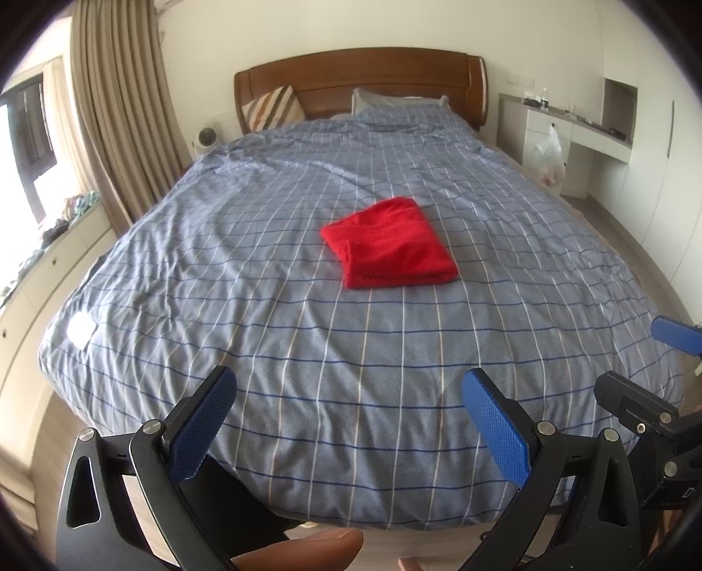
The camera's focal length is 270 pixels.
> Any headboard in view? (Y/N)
Y
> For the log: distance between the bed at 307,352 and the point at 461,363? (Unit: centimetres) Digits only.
20
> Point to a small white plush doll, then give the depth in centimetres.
small white plush doll not found
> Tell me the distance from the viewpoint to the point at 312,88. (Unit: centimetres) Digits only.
148
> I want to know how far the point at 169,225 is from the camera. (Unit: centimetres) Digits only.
68
